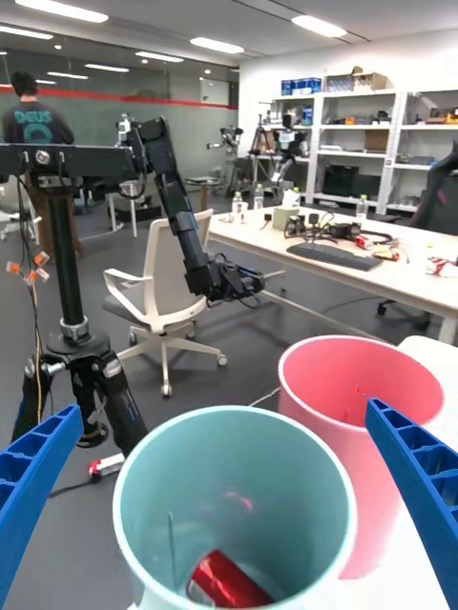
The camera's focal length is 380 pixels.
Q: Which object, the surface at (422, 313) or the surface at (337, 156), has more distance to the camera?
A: The surface at (337, 156)
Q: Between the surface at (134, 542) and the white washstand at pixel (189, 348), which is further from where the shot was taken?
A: No white washstand in view, so I can't say.
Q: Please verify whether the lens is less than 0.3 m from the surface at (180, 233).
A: No
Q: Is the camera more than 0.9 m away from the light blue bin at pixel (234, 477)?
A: No
